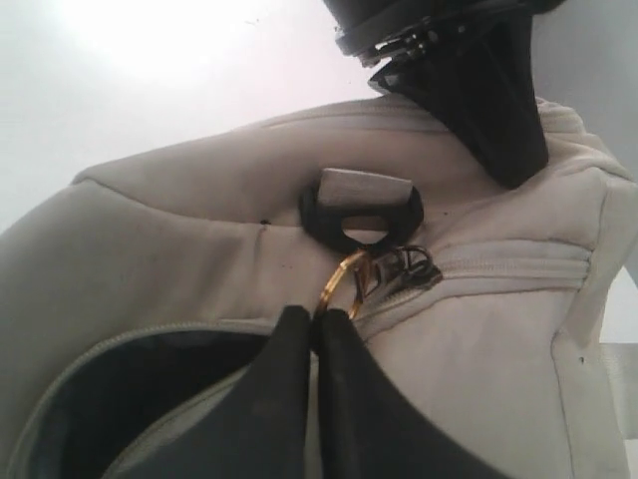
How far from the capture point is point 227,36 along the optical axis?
1.470ft

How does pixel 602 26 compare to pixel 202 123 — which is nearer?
pixel 202 123

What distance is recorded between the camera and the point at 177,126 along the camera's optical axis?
0.376 m

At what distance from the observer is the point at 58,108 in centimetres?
35.5

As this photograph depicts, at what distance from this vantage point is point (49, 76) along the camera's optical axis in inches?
14.49

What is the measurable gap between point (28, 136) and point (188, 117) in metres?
0.109

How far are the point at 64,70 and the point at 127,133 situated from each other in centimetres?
7.5

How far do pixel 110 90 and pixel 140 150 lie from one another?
0.061m

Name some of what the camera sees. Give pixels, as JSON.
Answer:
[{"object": "black D-ring", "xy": [361, 212]}]

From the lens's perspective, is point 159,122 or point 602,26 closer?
point 159,122

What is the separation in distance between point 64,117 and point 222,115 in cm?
11.3

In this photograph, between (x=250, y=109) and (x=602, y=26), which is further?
(x=602, y=26)

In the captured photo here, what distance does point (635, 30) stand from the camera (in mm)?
691

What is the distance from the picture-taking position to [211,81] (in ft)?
1.353

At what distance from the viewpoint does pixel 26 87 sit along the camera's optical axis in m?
0.358

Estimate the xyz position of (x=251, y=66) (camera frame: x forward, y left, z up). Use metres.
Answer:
(0.436, 0.058, 0.131)

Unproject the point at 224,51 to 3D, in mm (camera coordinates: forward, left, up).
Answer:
(436, 82, 144)

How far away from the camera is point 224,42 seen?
0.443m
